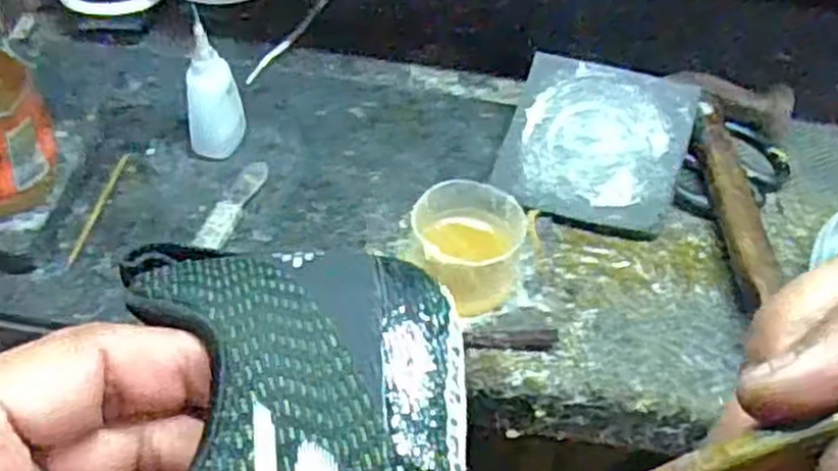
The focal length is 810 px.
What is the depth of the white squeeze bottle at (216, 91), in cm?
53.5
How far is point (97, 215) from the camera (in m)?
0.529
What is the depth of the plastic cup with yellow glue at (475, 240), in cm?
48.6
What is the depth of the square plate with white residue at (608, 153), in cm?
55.3
